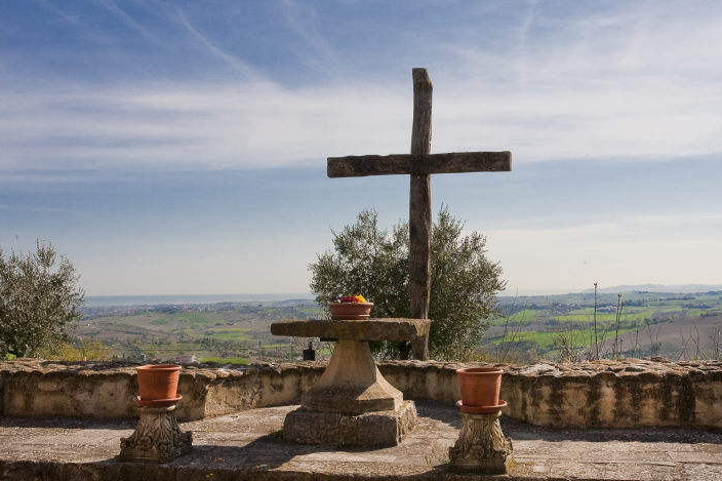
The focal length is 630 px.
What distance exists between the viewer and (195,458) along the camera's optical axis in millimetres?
6023

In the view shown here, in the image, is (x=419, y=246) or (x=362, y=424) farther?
(x=419, y=246)

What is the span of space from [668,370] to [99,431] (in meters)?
6.46

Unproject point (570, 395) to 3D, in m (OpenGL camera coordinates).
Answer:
(2.35, -1.73, -6.88)

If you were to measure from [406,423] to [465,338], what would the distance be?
8.32 metres

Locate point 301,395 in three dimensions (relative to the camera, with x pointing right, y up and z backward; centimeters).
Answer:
(-83, -219, -901)

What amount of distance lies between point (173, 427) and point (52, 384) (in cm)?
309

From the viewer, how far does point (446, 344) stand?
14.6 metres

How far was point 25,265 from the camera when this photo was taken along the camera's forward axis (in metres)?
15.7

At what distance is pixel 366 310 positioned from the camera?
6.89 meters

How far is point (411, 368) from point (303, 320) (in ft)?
8.26

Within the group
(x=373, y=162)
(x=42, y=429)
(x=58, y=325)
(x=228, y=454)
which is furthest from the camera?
(x=58, y=325)

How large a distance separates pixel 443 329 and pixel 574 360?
193 inches

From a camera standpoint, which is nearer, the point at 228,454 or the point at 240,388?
the point at 228,454

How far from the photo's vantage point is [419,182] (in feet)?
30.4

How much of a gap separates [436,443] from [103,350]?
14.8m

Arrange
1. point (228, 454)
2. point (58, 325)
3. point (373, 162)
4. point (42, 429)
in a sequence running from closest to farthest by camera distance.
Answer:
point (228, 454)
point (42, 429)
point (373, 162)
point (58, 325)

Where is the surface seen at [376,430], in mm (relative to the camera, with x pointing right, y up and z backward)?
(172, -1919, -6384)

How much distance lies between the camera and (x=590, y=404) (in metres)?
6.81

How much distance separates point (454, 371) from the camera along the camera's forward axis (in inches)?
328

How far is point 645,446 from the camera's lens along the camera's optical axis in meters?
5.88

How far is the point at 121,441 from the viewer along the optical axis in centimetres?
629

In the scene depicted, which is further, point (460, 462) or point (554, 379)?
point (554, 379)
